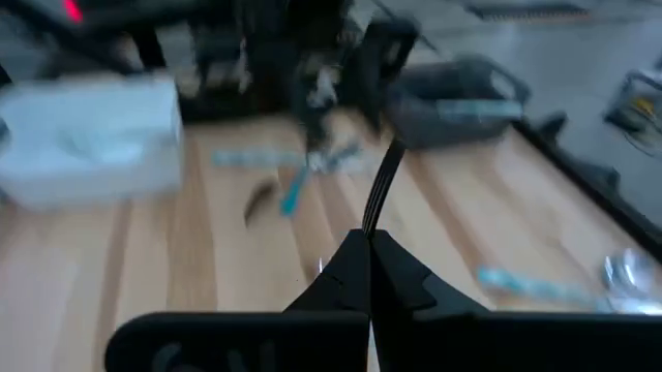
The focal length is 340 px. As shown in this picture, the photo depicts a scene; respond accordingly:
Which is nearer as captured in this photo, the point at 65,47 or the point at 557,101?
the point at 65,47

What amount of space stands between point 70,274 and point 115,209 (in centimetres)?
8.6

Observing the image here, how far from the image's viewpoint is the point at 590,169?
47.4cm

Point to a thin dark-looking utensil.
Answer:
(382, 190)

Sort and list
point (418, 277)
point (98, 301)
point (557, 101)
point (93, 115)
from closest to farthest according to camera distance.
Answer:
point (418, 277) → point (98, 301) → point (93, 115) → point (557, 101)

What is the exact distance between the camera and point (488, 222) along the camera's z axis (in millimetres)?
414

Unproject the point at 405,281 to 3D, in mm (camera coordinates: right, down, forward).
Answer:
(15, 20, 71)

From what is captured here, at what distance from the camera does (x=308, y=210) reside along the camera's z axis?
1.344ft

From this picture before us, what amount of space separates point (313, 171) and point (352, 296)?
1.311 ft

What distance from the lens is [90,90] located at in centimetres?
41.9

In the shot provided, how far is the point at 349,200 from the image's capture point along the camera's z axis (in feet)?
1.395

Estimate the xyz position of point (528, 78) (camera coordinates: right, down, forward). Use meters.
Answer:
(1.505, -0.853, 2.613)

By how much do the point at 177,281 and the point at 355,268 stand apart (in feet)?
1.028

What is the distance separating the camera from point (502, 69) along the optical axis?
0.548 m

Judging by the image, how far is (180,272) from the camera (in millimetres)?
340

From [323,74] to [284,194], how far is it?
0.185 m

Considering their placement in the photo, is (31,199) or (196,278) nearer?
(196,278)

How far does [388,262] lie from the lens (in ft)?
0.264
